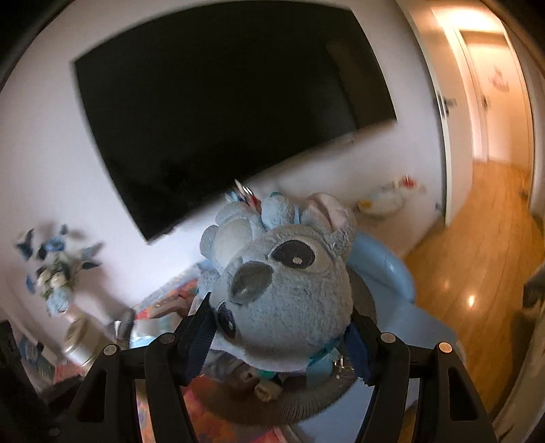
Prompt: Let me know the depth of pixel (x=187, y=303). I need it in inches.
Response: 17.0

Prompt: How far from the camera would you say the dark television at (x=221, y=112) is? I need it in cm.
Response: 39.7

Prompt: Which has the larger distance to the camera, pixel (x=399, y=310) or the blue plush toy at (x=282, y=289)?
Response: pixel (x=399, y=310)

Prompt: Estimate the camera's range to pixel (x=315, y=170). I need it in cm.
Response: 68.1

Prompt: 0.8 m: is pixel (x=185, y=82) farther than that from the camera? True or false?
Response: False.

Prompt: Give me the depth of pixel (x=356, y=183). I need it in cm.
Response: 79.5

